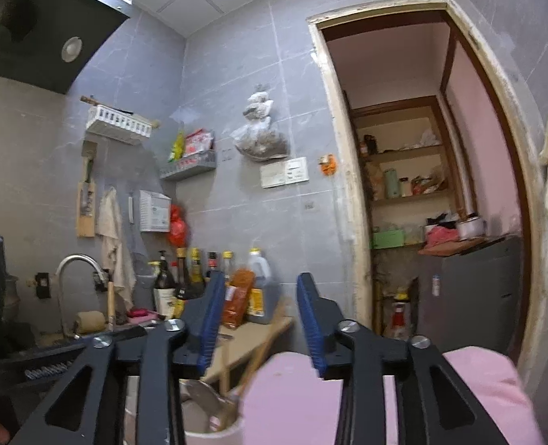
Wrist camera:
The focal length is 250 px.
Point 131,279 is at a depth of 74.1 centimeters.
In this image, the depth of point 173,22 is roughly 101.7 centimeters.
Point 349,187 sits 76.5 centimeters from the camera.
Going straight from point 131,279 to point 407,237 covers 183.5 centimeters.
